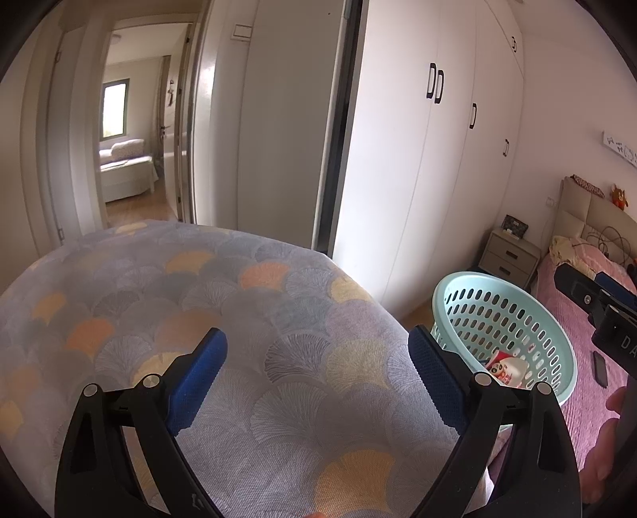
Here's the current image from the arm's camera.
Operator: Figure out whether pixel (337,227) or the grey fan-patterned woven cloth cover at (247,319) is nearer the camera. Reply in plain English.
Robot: It looks like the grey fan-patterned woven cloth cover at (247,319) is nearer.
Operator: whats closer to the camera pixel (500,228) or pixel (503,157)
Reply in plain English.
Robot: Pixel (503,157), I think.
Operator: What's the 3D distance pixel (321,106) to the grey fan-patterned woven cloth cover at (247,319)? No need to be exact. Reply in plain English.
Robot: I'd say 46 centimetres.
